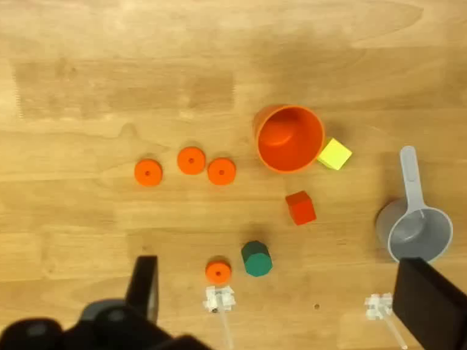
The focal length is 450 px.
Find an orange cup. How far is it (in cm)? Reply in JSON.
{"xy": [286, 125], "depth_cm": 57.2}
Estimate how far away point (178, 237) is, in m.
0.636
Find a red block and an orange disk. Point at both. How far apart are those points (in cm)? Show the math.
Red block: at (300, 202), depth ≈ 58.9 cm
Orange disk: at (221, 171), depth ≈ 59.2 cm
Difference across the image ≈ 11.1 cm
Depth difference = 59.2 − 58.9 = 0.3 cm
Distance = √(difference across the image² + depth difference²) = √(11.1² + 0.3²) = 11.1 cm
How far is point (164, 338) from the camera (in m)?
0.106
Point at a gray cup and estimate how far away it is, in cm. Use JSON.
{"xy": [413, 225], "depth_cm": 63.3}
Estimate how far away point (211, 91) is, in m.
0.559
